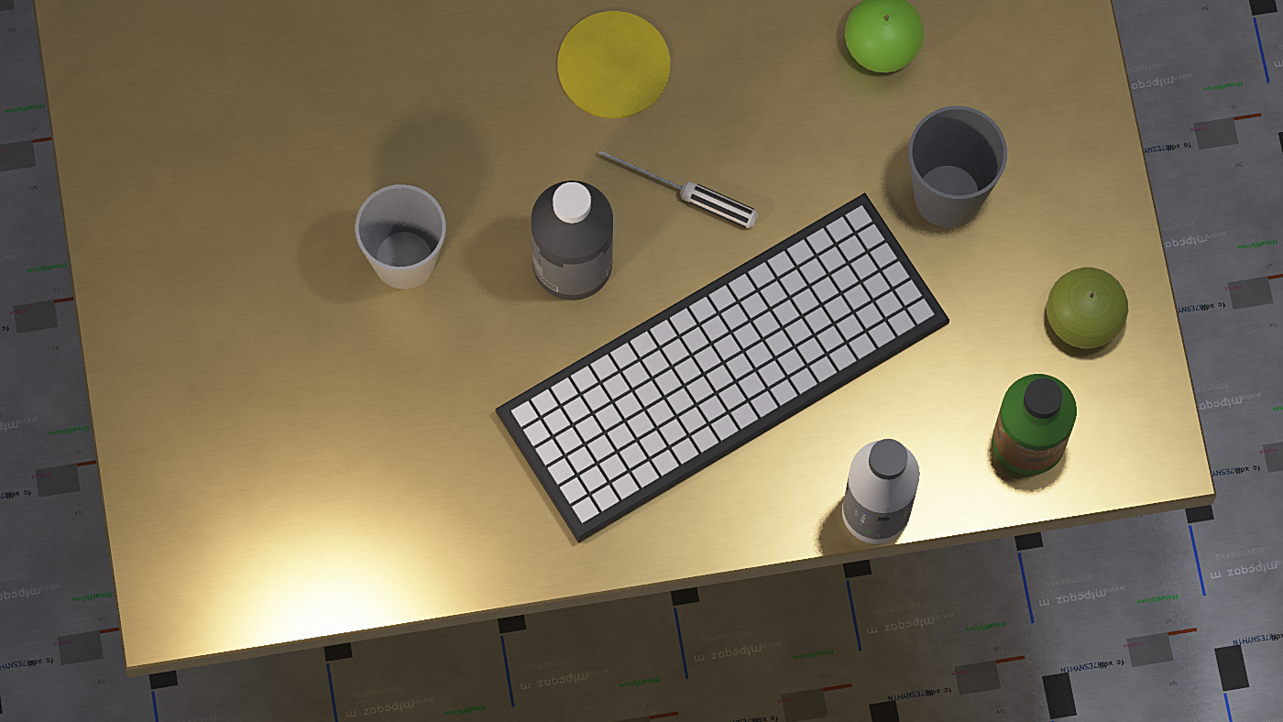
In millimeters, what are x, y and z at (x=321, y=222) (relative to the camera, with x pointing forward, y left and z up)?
(3835, 265, 115)

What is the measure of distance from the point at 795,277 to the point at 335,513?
1.394 ft

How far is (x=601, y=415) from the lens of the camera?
12.373 ft

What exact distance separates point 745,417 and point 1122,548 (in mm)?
815

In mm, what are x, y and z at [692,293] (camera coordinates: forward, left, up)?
(3808, -42, 55)

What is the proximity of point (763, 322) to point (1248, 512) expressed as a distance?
0.87m

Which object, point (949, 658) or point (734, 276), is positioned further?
point (949, 658)

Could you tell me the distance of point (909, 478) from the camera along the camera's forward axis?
3643mm

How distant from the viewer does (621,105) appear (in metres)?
3.86

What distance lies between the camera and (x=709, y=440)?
3766mm

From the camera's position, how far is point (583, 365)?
3787 millimetres

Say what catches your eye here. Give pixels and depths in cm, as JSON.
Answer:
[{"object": "bottle", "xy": [572, 240], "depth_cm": 370.0}, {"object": "screwdriver", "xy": [706, 199], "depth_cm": 382.8}]

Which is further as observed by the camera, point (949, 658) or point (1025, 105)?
point (949, 658)

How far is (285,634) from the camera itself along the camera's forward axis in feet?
12.24

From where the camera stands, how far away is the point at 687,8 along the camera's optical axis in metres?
3.89

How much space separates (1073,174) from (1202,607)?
0.75 metres

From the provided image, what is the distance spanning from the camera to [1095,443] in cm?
378.7

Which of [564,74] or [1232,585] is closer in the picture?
[564,74]
